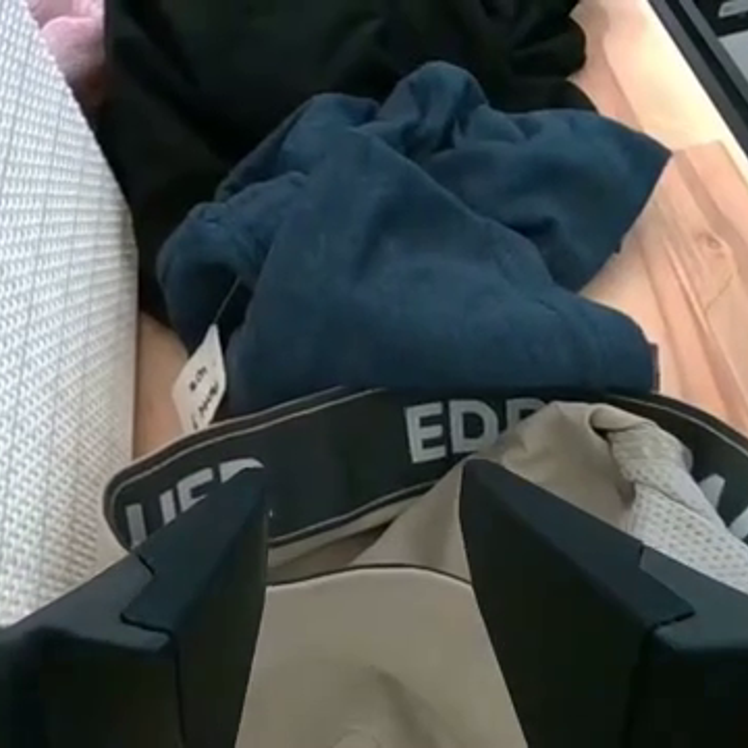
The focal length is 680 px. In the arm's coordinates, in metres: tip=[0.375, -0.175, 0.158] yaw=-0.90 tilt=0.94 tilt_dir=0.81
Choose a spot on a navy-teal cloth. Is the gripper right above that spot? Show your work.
Navy-teal cloth: at (410, 250)
Going straight down, the gripper lands at: (404, 608)
Gap right in the picture ≈ 0.011 m
Gap up in the picture ≈ 0.118 m
Picture right, in the arm's axes = (cos(yaw), sin(yaw)) = (cos(-0.90), sin(-0.90)) = (0.622, -0.783)
Picture up, in the arm's axes = (-sin(yaw), cos(yaw)) = (0.783, 0.622)
Move = gap right × picture right + gap up × picture up = 0.011 × (0.622, -0.783) + 0.118 × (0.783, 0.622) = (0.099, 0.065) m
Goal = tip + move = (0.375, -0.175) + (0.099, 0.065) = (0.474, -0.110) m
Distance to move = √(0.099² + 0.065²) = 0.118 m
Lined up (within 0.02 m)? 0.118 ≥ 0.02, so no
